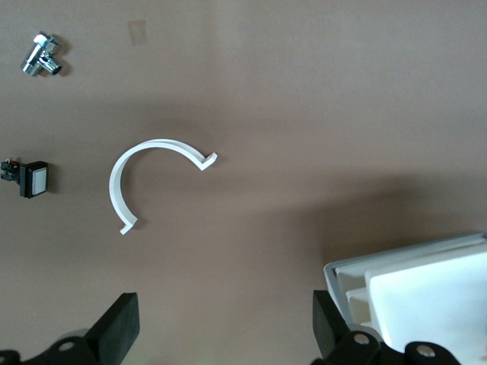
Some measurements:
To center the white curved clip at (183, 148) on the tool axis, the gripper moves 80 millimetres to the left and 93 millimetres up.
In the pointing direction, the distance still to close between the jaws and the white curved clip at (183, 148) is 272 millimetres.
